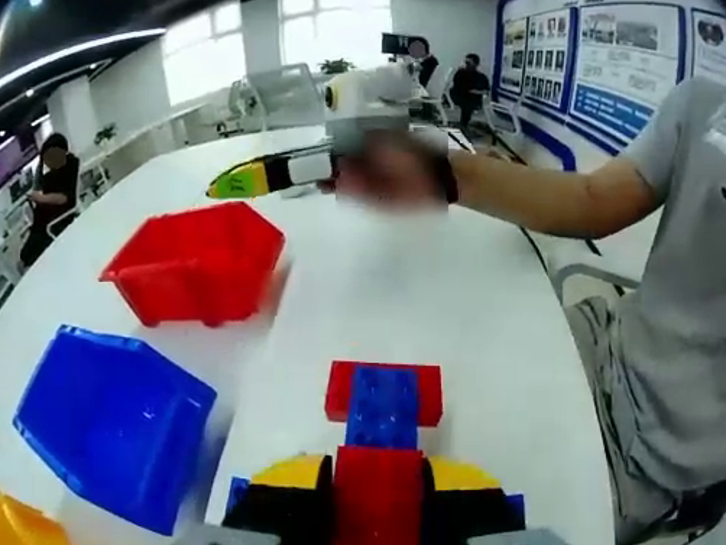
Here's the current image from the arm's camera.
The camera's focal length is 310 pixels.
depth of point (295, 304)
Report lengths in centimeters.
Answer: Approximately 29.2 cm.
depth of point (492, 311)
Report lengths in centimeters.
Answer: Approximately 27.7 cm.
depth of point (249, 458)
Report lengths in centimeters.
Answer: Approximately 17.5 cm.
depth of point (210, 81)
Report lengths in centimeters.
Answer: Approximately 373.0 cm.
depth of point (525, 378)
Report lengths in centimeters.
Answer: Approximately 21.8 cm.
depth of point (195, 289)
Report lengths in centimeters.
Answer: Approximately 24.0 cm.
